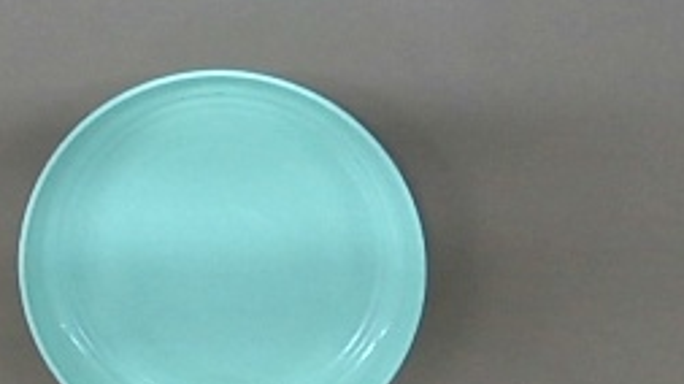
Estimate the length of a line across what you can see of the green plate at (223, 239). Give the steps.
Actual size ≈ 19.5 cm
Edges: (20, 266), (423, 266)
Size in the image = 423 - 20 = 403 px
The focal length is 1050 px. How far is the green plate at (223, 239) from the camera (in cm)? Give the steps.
Distance = focal length · actual size / size in the image = 1050 · 19.5 / 403 = 50.8 cm
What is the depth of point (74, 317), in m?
0.525
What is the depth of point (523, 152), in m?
0.513
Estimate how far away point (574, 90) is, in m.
0.507
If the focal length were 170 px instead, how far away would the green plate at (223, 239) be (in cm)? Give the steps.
Distance = focal length · actual size / size in the image = 170 · 19.5 / 403 = 8.2 cm
